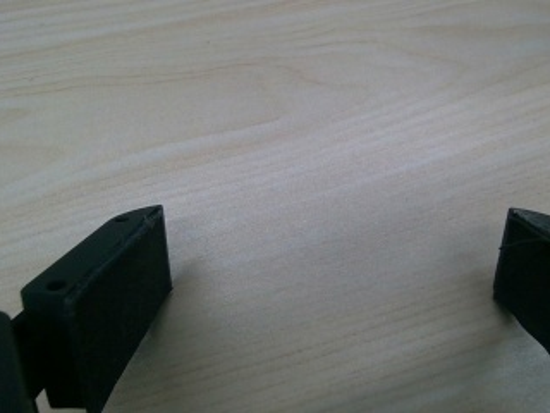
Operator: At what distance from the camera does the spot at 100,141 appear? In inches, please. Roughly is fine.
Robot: About 5 inches.
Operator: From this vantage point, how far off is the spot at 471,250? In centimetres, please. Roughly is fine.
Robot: About 10 centimetres.
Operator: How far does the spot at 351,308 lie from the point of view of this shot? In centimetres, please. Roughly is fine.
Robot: About 9 centimetres.
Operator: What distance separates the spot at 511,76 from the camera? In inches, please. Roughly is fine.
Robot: About 5 inches.
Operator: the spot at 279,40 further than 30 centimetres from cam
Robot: No.
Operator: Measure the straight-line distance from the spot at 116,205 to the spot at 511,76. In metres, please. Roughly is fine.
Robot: About 0.14 metres.
